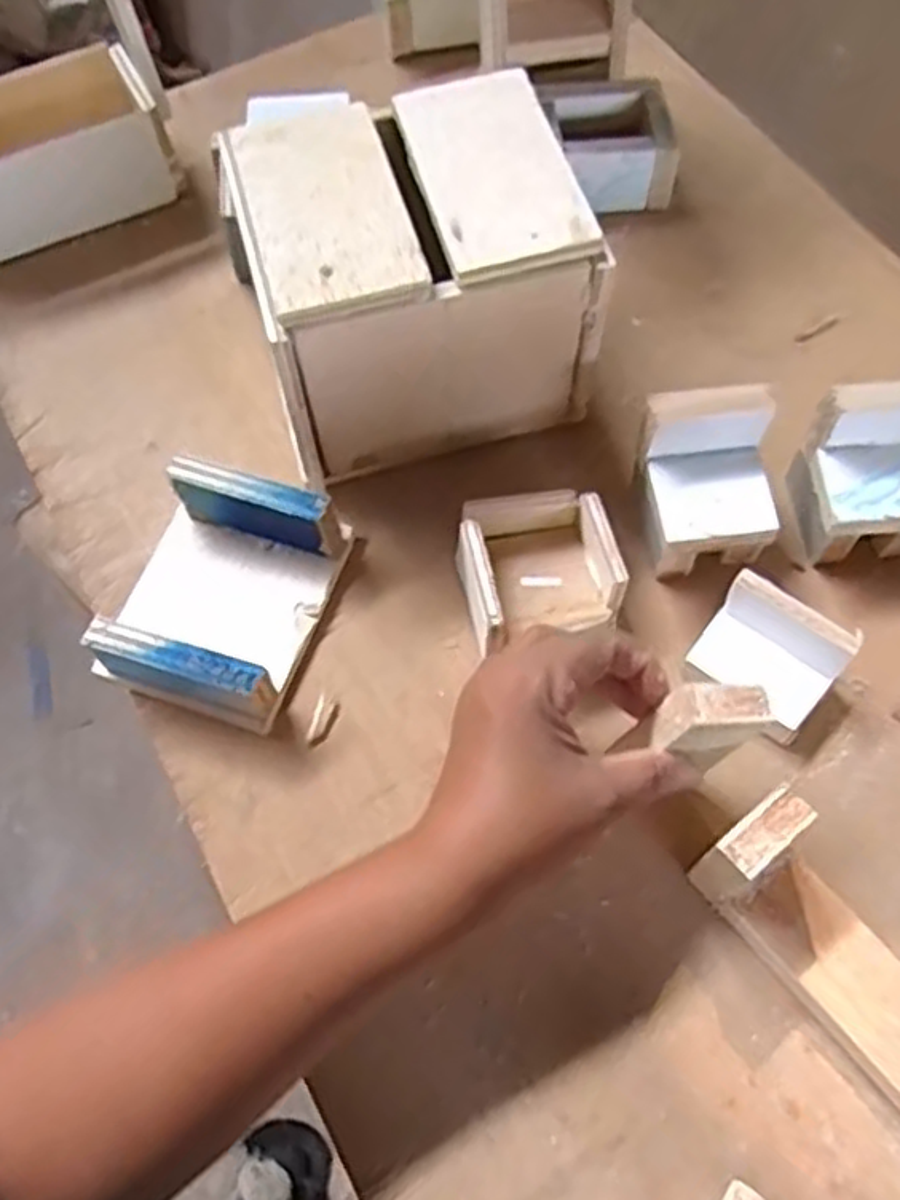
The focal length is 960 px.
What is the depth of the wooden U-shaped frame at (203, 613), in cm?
48.3
